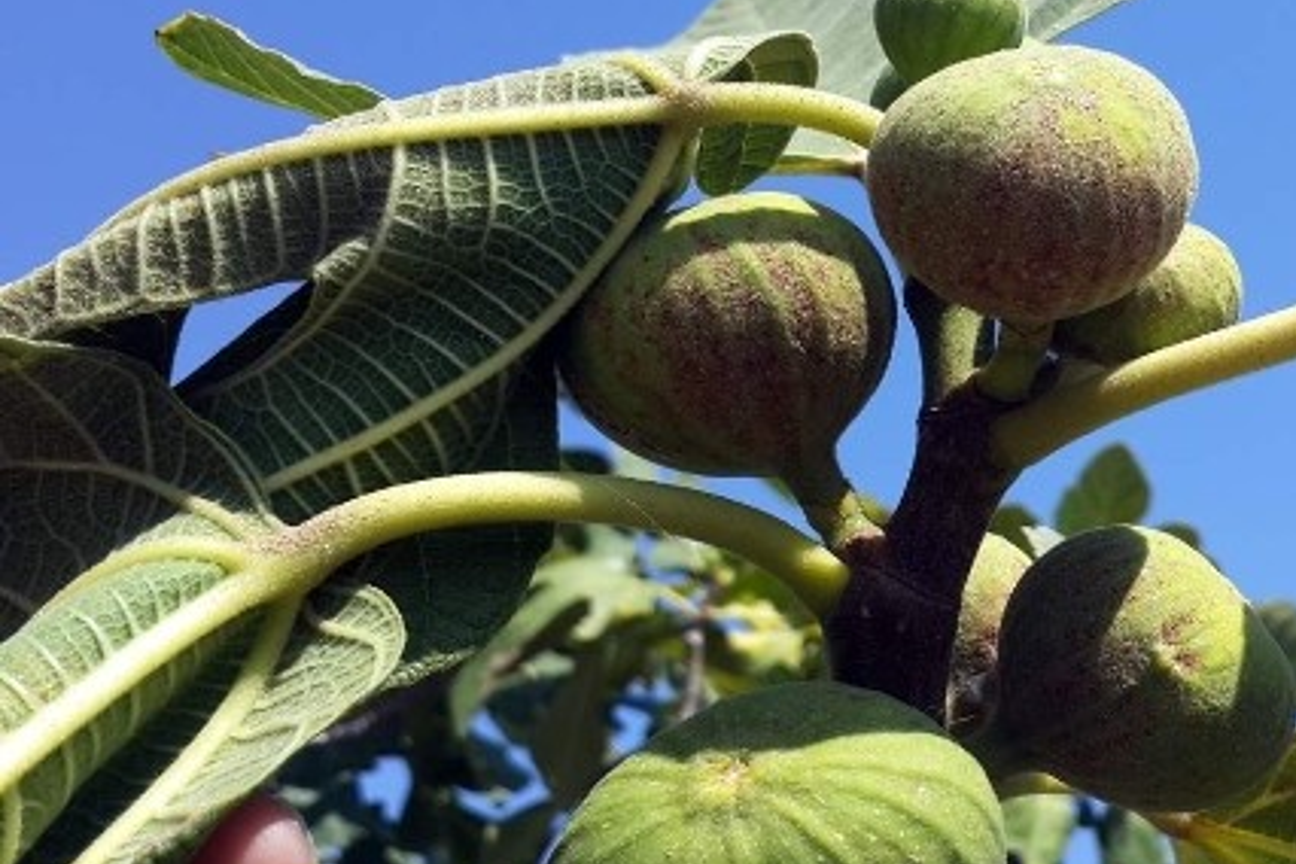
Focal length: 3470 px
> how far away is the unripe fig near (734, 336) from the camera in this shot
Measure in cm. Reply in plain English.
About 43.1 cm.
> the unripe fig near (734, 336), width
Measure in cm. Reply in plain English.
It's about 4.2 cm across.
